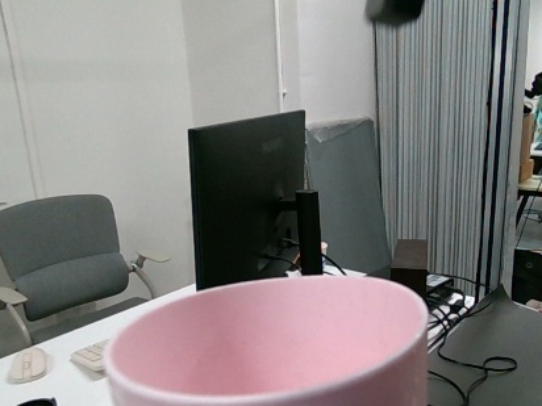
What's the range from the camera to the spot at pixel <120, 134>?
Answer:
Approximately 244.9cm
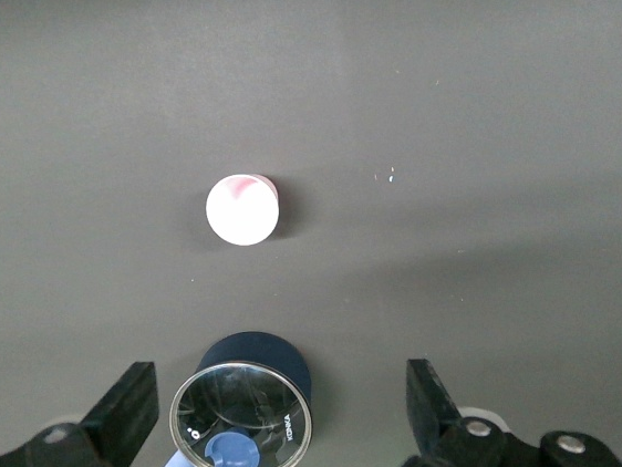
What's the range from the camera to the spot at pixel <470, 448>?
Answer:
Approximately 9.9cm
